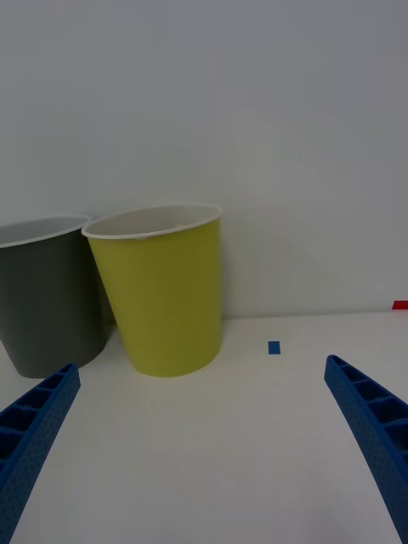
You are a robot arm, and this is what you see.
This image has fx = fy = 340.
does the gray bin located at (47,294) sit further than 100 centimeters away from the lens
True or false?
False.
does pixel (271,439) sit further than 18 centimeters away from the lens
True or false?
True.
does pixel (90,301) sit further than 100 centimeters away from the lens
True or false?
False.
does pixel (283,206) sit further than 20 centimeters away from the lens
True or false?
True.
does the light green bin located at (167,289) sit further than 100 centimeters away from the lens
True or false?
False.
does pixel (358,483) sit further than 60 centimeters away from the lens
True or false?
False.
